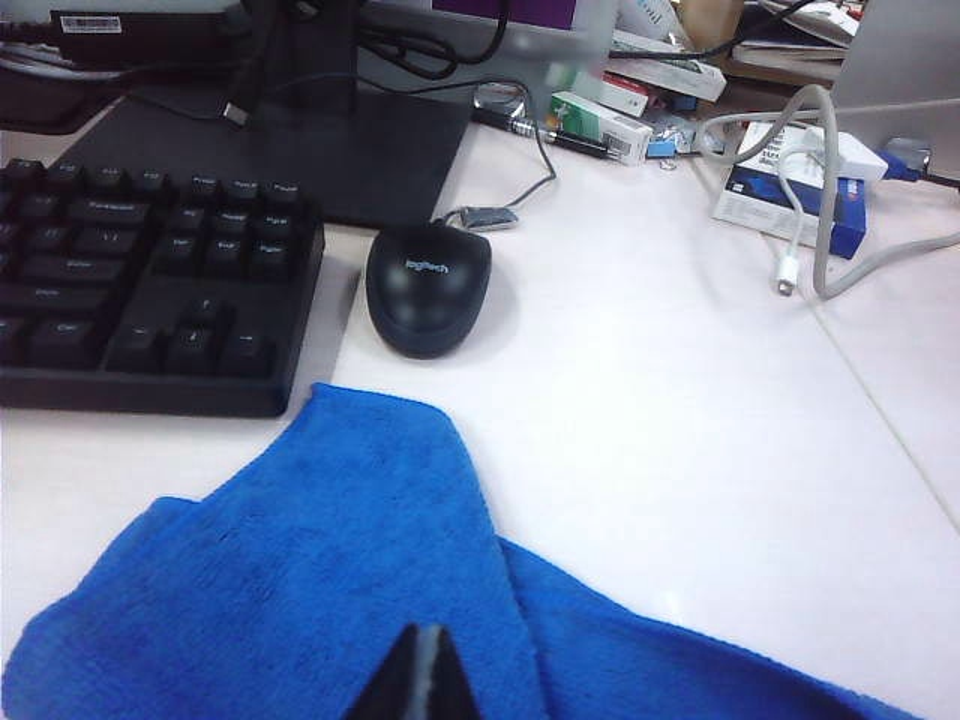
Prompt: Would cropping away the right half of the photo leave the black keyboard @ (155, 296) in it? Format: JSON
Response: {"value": "yes"}

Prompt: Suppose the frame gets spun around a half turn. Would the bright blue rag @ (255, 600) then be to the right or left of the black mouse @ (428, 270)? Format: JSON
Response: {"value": "right"}

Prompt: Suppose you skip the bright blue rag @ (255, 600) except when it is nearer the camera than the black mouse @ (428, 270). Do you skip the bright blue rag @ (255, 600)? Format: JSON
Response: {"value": "no"}

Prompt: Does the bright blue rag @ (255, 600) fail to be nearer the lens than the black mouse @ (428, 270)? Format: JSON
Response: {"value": "no"}

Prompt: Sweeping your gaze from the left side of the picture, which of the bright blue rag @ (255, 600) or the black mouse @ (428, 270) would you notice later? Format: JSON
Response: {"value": "the black mouse"}

